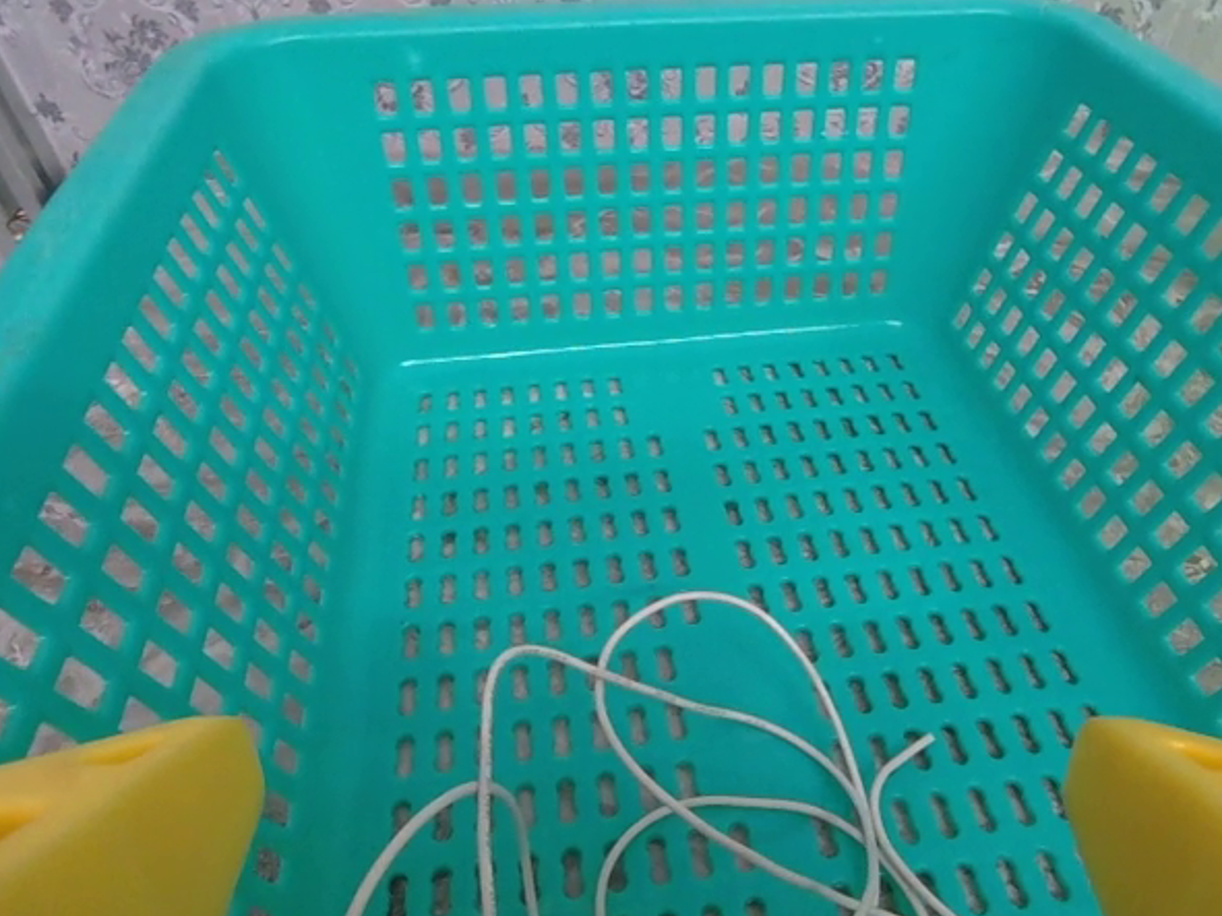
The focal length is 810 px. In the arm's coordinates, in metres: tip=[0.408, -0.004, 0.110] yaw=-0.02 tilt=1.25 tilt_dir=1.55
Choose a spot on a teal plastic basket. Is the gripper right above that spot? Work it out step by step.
Teal plastic basket: pixel (639, 191)
Where the gripper would land: below the picture
Error right in the picture ~ -0.007 m
Error up in the picture ~ 0.196 m
Picture right, in the arm's axes = (cos(yaw), sin(yaw)) = (cos(-0.02), sin(-0.02)) = (1.000, -0.020)
Picture up, in the arm's axes = (-sin(yaw), cos(yaw)) = (0.020, 1.000)
Move = error right * picture right + error up * picture up = -0.007 * (1.000, -0.020) + 0.196 * (0.020, 1.000) = (-0.003, 0.196) m
Goal = tip + move = (0.408, -0.004) + (-0.003, 0.196) = (0.405, 0.192) m
Distance to move = sqrt((-0.003)**2 + 0.196**2) = 0.196 m
Lined up (within 0.02 m)? 0.196 >= 0.02, so no
